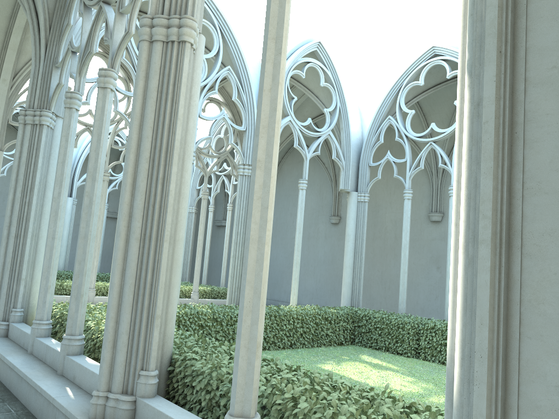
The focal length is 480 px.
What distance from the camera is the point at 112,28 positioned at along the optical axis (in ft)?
20.4

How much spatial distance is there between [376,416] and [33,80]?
25.9 feet

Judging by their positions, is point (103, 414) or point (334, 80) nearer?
point (103, 414)

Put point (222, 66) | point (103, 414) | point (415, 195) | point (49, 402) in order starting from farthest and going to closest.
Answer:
point (415, 195), point (222, 66), point (49, 402), point (103, 414)

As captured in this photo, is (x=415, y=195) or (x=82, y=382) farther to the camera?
(x=415, y=195)

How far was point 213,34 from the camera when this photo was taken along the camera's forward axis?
34.9 ft

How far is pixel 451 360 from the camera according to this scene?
6.97 feet

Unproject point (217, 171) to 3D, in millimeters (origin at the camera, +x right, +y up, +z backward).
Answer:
(-2079, 1273, -16240)

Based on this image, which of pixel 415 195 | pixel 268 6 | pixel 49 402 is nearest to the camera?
pixel 268 6

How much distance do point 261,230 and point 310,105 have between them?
14125 millimetres

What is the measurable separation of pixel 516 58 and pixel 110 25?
576 centimetres

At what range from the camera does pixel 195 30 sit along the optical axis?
15.3 feet

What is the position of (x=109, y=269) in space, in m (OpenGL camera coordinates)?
(-9.26, -3.30, -26.45)

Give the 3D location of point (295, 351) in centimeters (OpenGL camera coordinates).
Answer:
(34, -296, -1008)

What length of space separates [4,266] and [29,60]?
21.1ft

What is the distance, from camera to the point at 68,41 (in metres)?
8.38

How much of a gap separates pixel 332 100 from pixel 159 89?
31.7ft

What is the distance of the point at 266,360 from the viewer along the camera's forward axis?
4.70 metres

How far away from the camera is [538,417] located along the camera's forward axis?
1.64 meters

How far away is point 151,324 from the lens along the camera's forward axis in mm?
4251

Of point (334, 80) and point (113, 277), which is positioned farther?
point (334, 80)

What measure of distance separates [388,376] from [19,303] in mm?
6260

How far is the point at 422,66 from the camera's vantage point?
1268 centimetres
